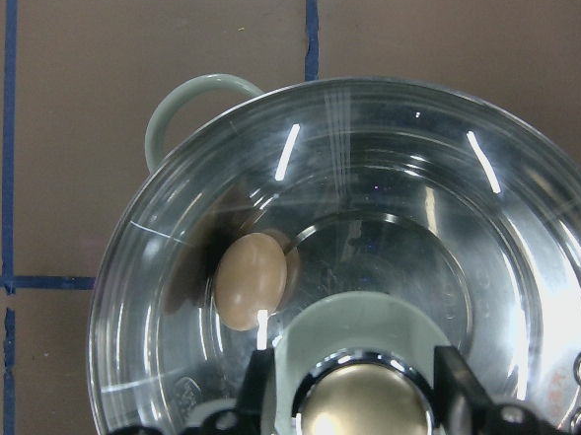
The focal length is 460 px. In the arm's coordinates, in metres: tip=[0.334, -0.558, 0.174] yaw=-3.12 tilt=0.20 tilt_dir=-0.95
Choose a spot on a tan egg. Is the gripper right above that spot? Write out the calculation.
Tan egg: at (251, 275)
Where the gripper would land: (352, 374)
Offset right in the picture: about -0.061 m
Offset up in the picture: about 0.027 m
Picture right, in the arm's axes = (cos(yaw), sin(yaw)) = (cos(-3.12), sin(-3.12)) = (-1.000, -0.022)
Picture up, in the arm's axes = (-sin(yaw), cos(yaw)) = (0.022, -1.000)
Move = offset right * picture right + offset up * picture up = -0.061 * (-1.000, -0.022) + 0.027 * (0.022, -1.000) = (0.062, -0.026) m
New position = tip + move = (0.334, -0.558) + (0.062, -0.026) = (0.396, -0.584) m
Length of the move = sqrt(0.062^2 + (-0.026)^2) = 0.067 m
Lined up (within 0.02 m)? 0.067 >= 0.02, so no
